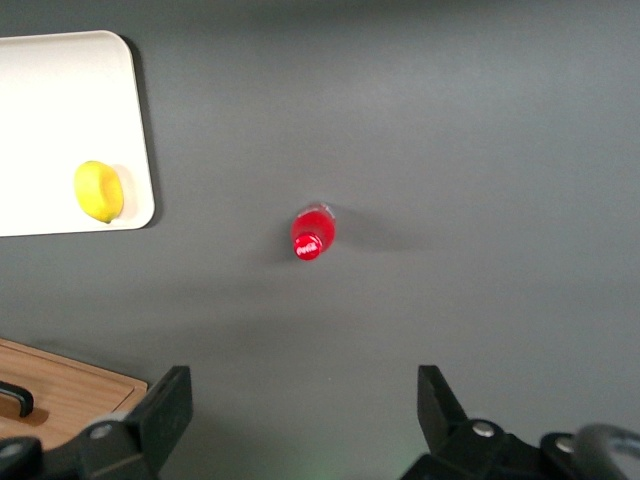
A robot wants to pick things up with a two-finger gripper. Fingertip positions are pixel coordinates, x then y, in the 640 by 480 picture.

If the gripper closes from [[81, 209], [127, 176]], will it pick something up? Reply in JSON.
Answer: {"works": true}

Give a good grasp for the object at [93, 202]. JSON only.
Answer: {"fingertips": [[75, 158], [127, 175]]}

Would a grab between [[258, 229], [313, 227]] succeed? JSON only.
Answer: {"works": false, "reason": "finger_hits_object"}

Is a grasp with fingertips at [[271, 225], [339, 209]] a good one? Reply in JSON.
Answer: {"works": false, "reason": "misses"}

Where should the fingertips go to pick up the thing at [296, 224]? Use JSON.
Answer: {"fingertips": [[283, 239], [338, 236]]}

